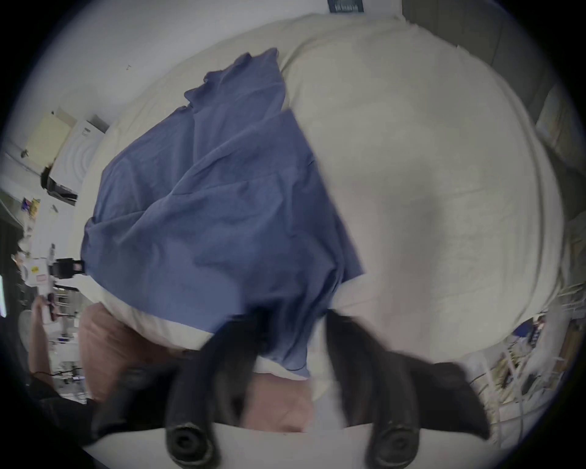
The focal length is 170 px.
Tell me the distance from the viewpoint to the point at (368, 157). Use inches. about 5.2 inches
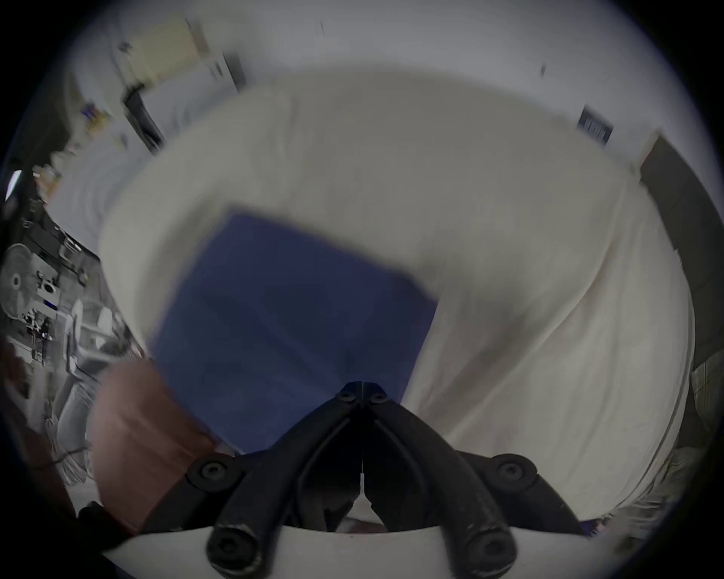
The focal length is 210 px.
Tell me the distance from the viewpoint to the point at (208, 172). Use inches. about 9.6 inches
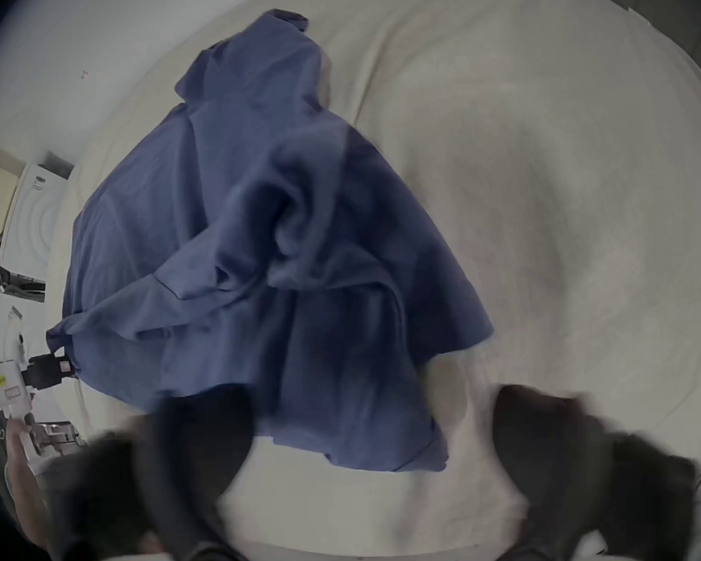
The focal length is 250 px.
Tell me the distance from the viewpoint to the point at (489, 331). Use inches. about 4.0 inches
